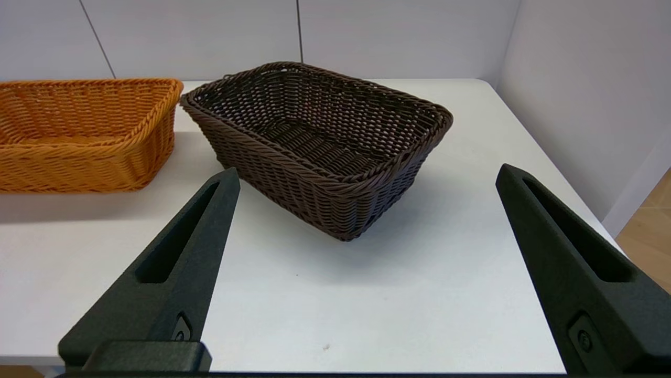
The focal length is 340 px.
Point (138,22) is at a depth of 65.2 centimeters.
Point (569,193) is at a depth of 40.5 centimeters.
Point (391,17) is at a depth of 62.5 centimeters.
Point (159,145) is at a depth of 45.4 centimeters.
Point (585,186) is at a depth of 44.1 centimeters.
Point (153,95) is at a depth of 51.0 centimeters.
